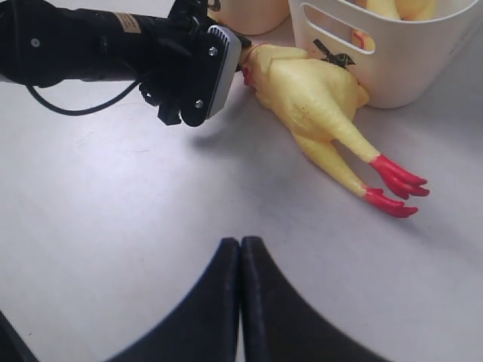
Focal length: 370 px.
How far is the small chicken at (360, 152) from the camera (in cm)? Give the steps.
Actual size: about 21.3 cm
Endpoints: (268, 44), (413, 213)
Apparent size = sqrt((413 - 268)^2 + (213 - 44)^2) = 223 px
Distance = focal length * actual size / apparent size = 370 * 21.3 / 223 = 35.3 cm
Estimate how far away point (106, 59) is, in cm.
27.7
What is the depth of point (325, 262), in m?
0.361
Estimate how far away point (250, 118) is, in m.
0.442
